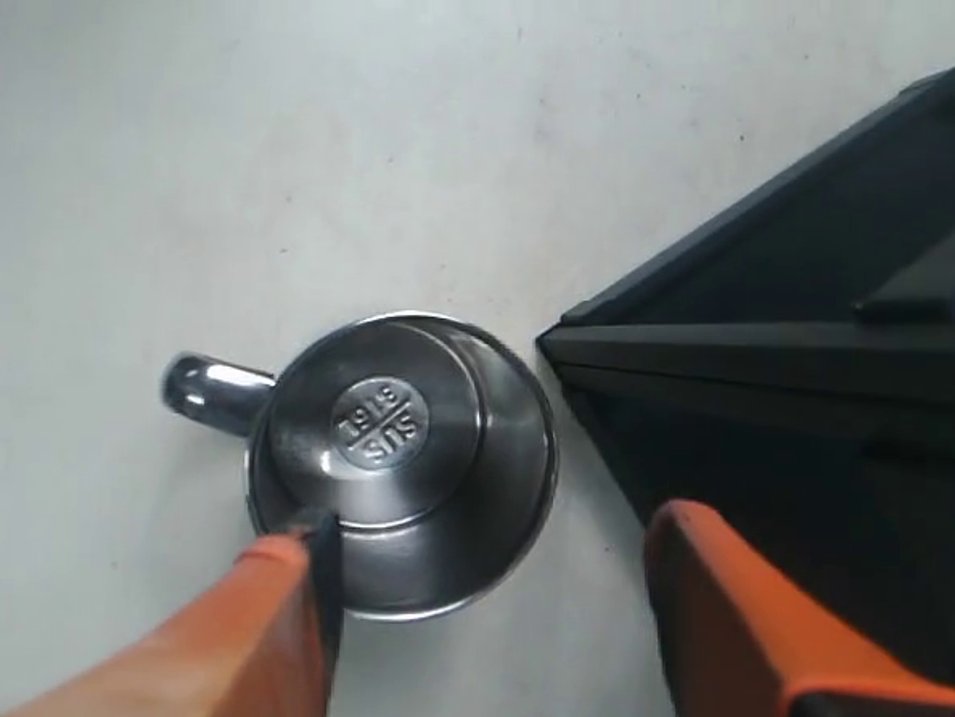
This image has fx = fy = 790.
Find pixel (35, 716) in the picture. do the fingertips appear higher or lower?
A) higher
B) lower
A) higher
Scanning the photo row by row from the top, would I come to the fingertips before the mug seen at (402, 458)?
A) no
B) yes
A) no
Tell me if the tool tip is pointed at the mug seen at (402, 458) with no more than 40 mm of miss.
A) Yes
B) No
B) No
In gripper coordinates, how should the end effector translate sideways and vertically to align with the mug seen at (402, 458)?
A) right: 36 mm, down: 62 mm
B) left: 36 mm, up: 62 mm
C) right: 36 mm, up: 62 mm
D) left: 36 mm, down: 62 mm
D) left: 36 mm, down: 62 mm
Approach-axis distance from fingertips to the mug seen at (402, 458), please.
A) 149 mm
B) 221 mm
A) 149 mm
